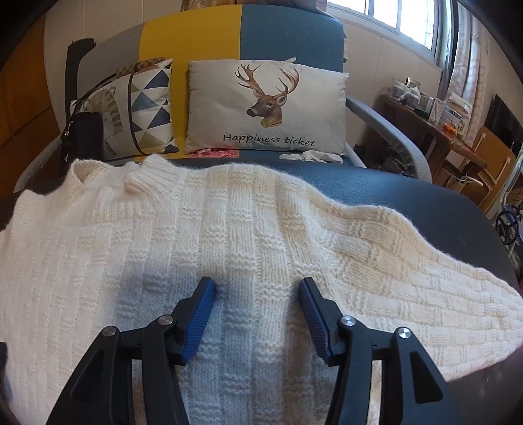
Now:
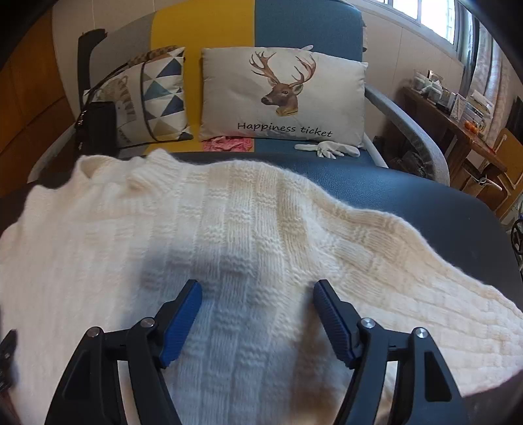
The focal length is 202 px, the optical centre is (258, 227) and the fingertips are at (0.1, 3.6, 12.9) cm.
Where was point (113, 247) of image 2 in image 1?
[110, 251]
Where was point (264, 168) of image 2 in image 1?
[262, 170]
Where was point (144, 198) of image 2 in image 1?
[142, 201]
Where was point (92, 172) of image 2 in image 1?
[85, 177]
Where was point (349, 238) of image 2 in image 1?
[346, 233]
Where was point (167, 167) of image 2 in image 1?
[165, 171]
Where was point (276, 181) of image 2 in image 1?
[274, 183]
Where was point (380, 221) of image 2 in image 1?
[375, 214]
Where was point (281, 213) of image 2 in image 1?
[281, 212]
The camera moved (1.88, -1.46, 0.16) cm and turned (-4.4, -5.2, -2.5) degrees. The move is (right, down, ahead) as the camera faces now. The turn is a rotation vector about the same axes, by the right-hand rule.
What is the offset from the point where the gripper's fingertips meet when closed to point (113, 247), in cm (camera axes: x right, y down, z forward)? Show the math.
In image 1: (110, 251)
Lens distortion: too large to triangulate
Depth by eye ≈ 13.2 cm
Right of the camera ≈ -11.8 cm
Down from the camera ≈ 1.6 cm
From the fingertips = (right, down, depth) - fingertips = (-11.8, 1.6, 13.2) - (0.1, 3.6, 12.9) = (-11.9, -2.0, 0.3) cm
Between the fingers? no
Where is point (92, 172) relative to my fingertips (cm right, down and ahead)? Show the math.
In image 1: (85, 177)
Lens distortion: significant, but it mostly cancels in the depth
Corrected for the turn = (85, 177) rotated by (4.4, 5.2, 2.5) degrees = (114, 157)
Parallax in x = 114 - 92 = 22 px
Pixels from centre = 114 - 258 = -144 px
Depth = (focal length × move right - pixels from centre × move ahead) / parallax = (202 × 1.88 - (-144) × 0.16) / 22 = (379.76 - (-23.04)) / 22 = 402.8 / 22 = 18.3 cm
Right of the camera ≈ -21.1 cm
Down from the camera ≈ -7.1 cm
From the fingertips = (right, down, depth) - fingertips = (-21.1, -7.1, 18.3) - (0.1, 3.6, 12.9) = (-21.2, -10.7, 5.4) cm
Between the fingers? no
